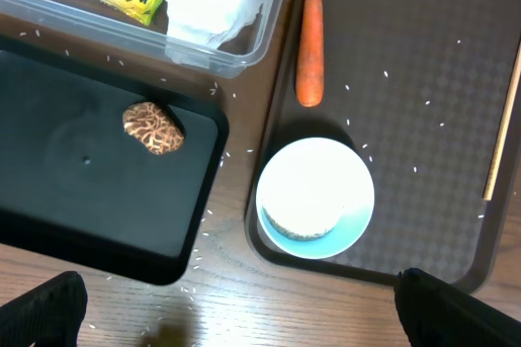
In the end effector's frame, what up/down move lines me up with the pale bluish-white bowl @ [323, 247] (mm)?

148 millimetres down.

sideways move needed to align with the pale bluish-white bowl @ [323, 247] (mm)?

85 millimetres to the right.

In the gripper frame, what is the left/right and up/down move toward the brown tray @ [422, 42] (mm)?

209 millimetres to the right; 39 millimetres up.

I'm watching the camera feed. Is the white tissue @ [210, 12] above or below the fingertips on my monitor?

Above.

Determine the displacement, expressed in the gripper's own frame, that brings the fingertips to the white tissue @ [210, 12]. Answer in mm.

30 millimetres to the left; 70 millimetres up; 295 millimetres forward.

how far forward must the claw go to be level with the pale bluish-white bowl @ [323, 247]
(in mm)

Approx. 199 millimetres.

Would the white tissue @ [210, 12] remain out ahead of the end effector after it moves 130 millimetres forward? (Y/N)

Y.

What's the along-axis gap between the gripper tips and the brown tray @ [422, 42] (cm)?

Approx. 33.3 centimetres.

